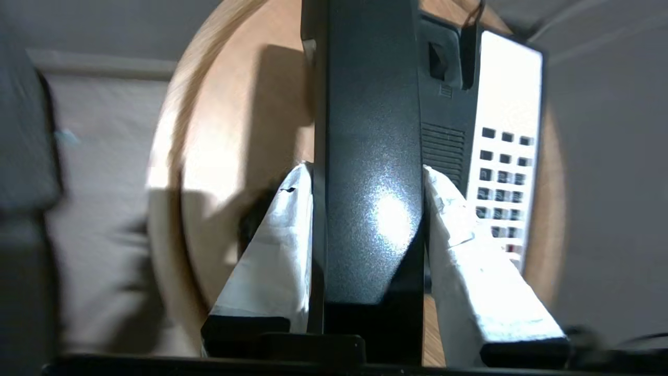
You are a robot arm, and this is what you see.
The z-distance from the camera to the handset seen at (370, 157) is 0.097 m.
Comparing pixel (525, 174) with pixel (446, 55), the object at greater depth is pixel (525, 174).
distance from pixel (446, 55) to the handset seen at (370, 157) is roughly 0.179 m
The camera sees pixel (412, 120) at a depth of 0.100 m.
